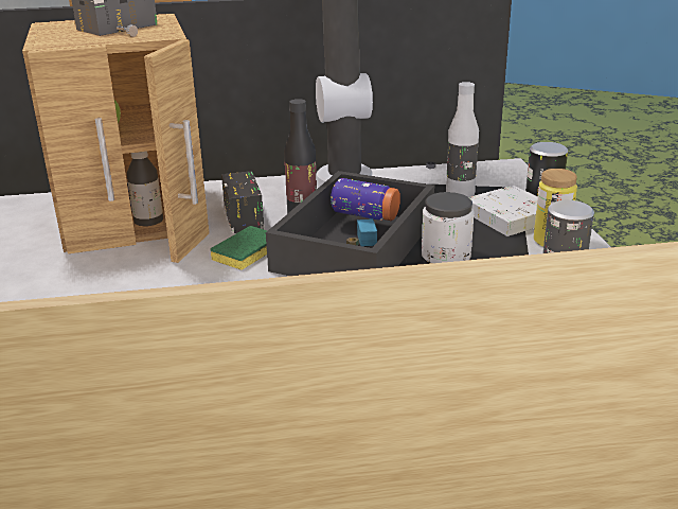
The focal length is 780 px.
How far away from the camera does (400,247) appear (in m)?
1.355

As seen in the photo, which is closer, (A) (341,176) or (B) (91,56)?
(B) (91,56)

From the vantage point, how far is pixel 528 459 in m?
1.057

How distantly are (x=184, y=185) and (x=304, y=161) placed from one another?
0.777ft

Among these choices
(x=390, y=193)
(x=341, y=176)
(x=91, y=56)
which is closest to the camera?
(x=91, y=56)

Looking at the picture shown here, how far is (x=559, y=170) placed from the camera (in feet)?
4.558

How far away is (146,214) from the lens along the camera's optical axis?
147.8cm

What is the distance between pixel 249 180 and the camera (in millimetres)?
1528

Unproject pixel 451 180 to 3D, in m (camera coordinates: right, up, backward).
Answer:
(0.230, 0.150, -1.599)

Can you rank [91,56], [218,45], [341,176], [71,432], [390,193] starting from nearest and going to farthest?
[71,432]
[91,56]
[390,193]
[341,176]
[218,45]

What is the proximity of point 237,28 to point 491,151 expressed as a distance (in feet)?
2.292

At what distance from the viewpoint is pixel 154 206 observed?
1478mm

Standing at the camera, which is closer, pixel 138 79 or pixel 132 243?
pixel 132 243

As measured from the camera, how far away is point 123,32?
1376 mm

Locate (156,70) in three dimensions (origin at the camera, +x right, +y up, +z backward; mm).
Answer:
(-287, 288, -1229)

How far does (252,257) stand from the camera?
1372 mm

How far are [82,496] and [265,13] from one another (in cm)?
115.2

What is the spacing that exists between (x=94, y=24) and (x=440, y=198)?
2.182 feet

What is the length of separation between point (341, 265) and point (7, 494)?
0.589 m

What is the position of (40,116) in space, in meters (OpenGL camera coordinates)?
(-0.494, 0.229, -1.299)

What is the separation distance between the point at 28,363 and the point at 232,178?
2.403 ft

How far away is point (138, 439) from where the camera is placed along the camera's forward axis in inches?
37.13
